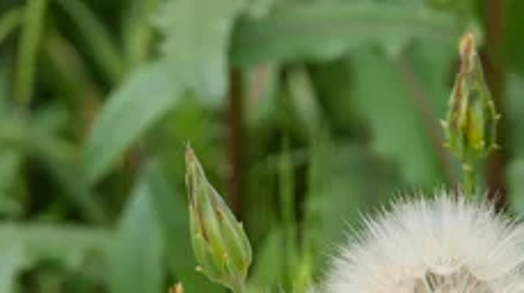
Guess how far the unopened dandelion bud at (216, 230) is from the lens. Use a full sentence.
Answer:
The camera is separated from the unopened dandelion bud at (216, 230) by 46.4 centimetres.
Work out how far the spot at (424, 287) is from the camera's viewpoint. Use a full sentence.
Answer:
The camera's distance to the spot at (424, 287) comes out to 48.0 centimetres.
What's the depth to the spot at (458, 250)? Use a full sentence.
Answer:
The distance between the lens and the spot at (458, 250) is 48.4 centimetres.
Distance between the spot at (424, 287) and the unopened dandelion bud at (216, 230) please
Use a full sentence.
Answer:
The 3D distance between the spot at (424, 287) and the unopened dandelion bud at (216, 230) comes to 3.9 centimetres.
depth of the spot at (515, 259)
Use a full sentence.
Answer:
In this image, the depth of the spot at (515, 259) is roughly 48.2 centimetres.
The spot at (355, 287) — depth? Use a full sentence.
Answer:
Measured from the camera, the spot at (355, 287) is 48.7 centimetres away.
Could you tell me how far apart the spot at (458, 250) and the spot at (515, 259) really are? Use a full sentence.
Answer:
The actual distance between the spot at (458, 250) and the spot at (515, 259) is close to 1.0 centimetres.
